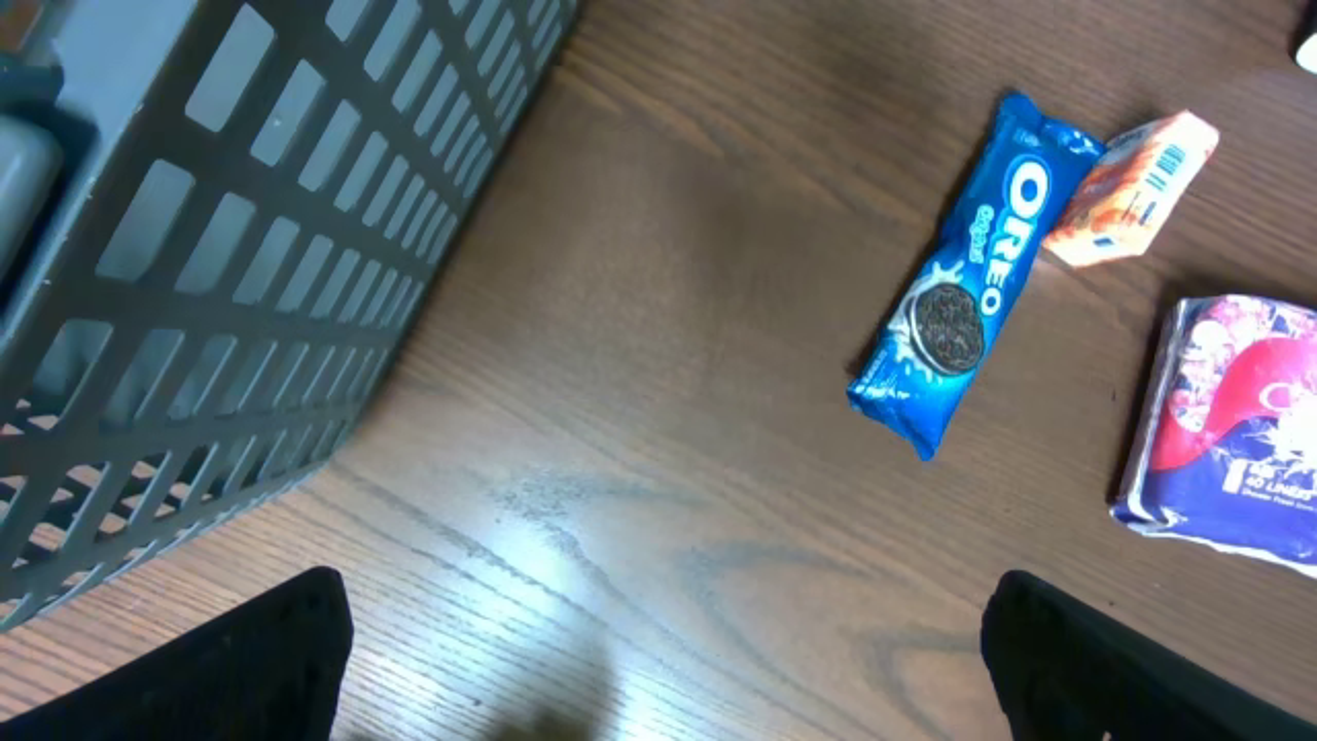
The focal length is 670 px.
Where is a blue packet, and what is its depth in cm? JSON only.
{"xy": [1040, 155], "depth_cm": 35.1}
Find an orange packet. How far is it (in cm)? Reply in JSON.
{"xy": [1118, 213], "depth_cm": 32.4}
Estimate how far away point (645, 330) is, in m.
0.371
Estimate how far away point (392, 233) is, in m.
0.266
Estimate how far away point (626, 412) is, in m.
0.369
